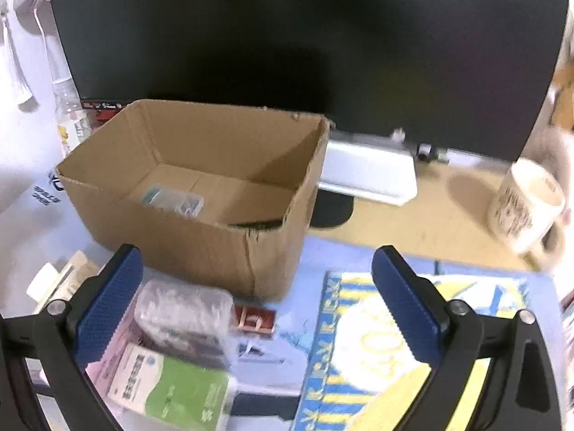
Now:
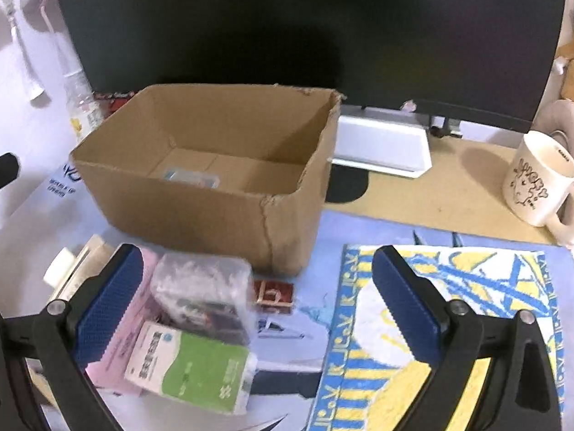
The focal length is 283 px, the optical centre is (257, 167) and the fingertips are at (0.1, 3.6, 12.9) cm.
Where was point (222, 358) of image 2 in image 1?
[204, 383]
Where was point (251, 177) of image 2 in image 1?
[236, 200]
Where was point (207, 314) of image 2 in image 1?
[190, 341]
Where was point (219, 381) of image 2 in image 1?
[201, 405]
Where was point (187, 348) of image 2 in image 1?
[170, 371]
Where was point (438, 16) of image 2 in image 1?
[433, 43]
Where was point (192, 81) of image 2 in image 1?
[181, 98]
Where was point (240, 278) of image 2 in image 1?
[222, 309]
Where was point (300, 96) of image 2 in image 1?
[289, 121]
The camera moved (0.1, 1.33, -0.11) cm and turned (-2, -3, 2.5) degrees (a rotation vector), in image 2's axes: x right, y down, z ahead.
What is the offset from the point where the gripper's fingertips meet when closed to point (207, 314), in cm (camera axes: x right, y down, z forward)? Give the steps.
Match in image 1: (190, 341)
Lens distortion: too large to triangulate
Estimated depth ≈ 14.8 cm
Right of the camera ≈ -2.9 cm
Down from the camera ≈ 8.6 cm
From the fingertips = (right, down, depth) - fingertips = (-2.9, 8.6, 14.8) - (0.1, 3.6, 12.9) = (-3.0, 5.0, 1.9) cm
Is that point where the fingertips would close? no
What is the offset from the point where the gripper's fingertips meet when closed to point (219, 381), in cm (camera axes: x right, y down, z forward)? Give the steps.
Match in image 1: (201, 405)
Lens distortion: too large to triangulate
Estimated depth ≈ 12.8 cm
Right of the camera ≈ -2.2 cm
Down from the camera ≈ 12.3 cm
From the fingertips = (right, down, depth) - fingertips = (-2.2, 12.3, 12.8) - (0.1, 3.6, 12.9) = (-2.3, 8.7, -0.1) cm
Is that point where the fingertips would close? no
